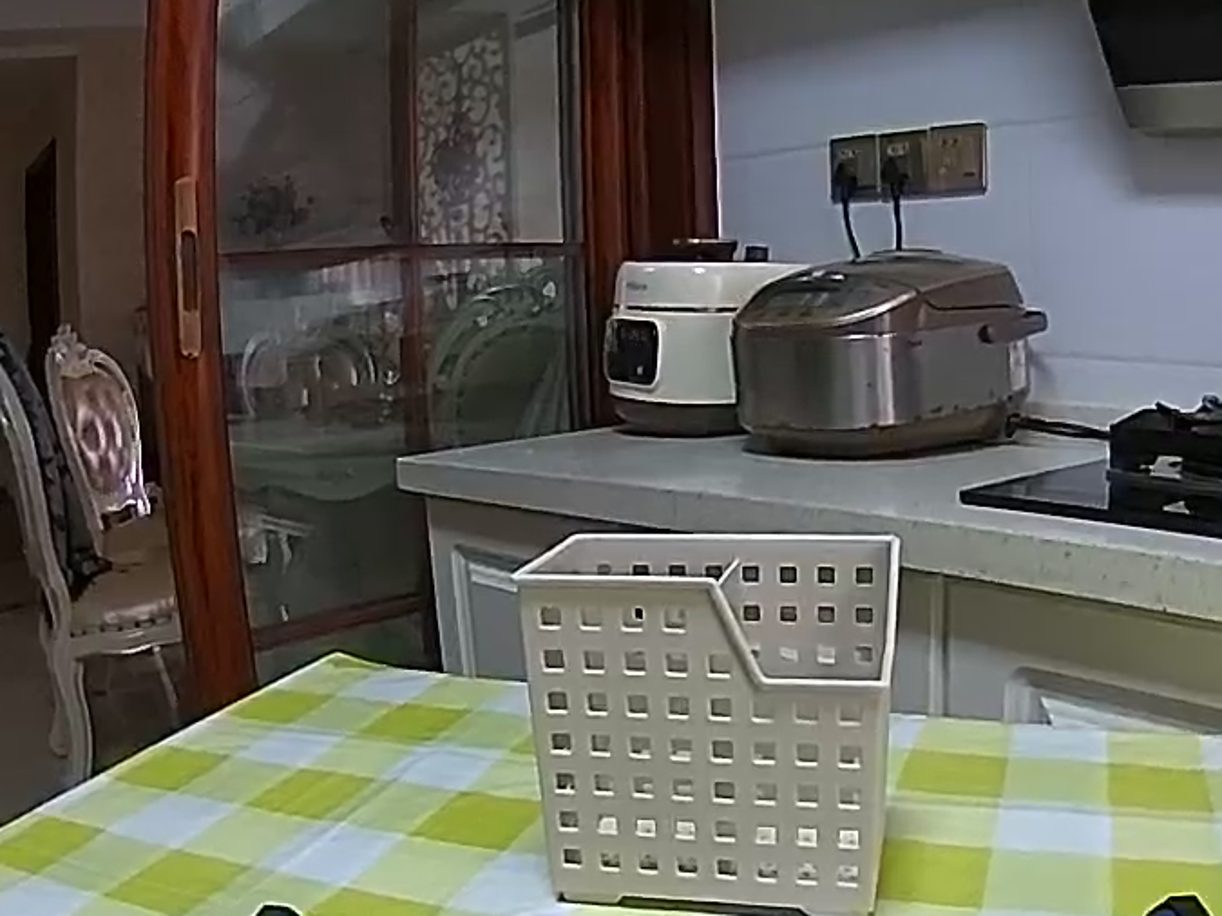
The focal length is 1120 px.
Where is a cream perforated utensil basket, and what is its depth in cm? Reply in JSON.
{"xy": [706, 679], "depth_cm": 43.5}
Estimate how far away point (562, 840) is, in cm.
47.0
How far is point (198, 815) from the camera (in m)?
0.56
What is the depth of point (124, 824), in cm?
55.2
